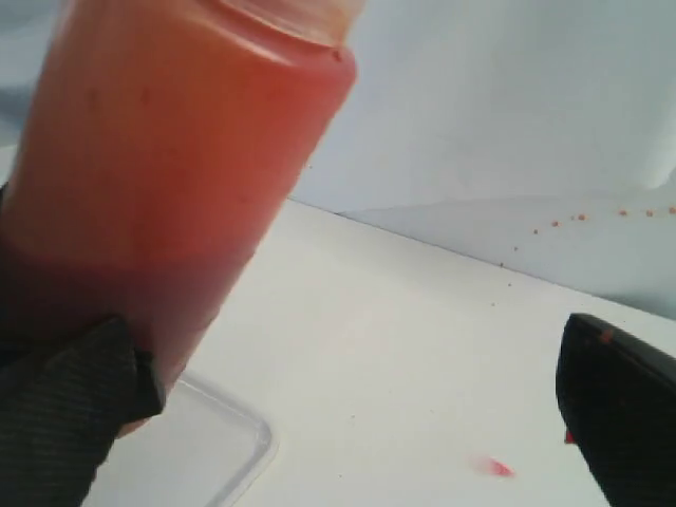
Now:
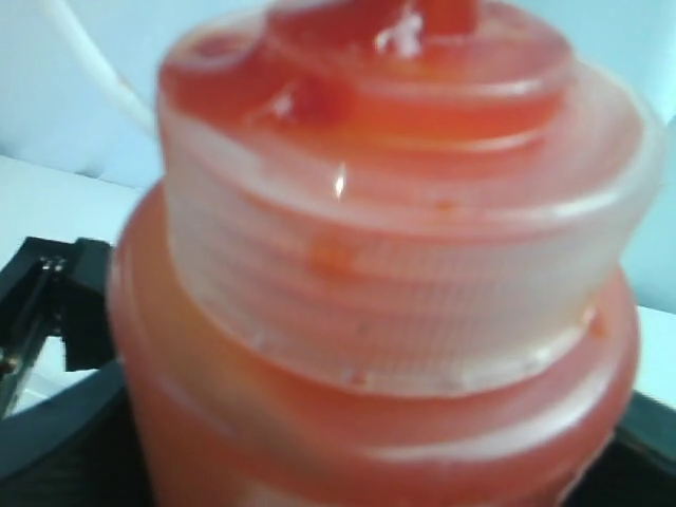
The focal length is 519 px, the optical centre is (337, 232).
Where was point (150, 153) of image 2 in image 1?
hidden
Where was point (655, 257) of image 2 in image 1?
out of view
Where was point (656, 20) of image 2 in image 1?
out of view
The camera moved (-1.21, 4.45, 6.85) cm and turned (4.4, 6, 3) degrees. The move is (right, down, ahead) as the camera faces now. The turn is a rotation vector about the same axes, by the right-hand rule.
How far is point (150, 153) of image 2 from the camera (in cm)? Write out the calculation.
Same point in image 1: hidden, so can't triangulate
Estimated depth ~ 73.5 cm
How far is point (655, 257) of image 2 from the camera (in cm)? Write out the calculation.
Same point in image 1: out of view, so can't triangulate
Estimated depth ~ 52.9 cm
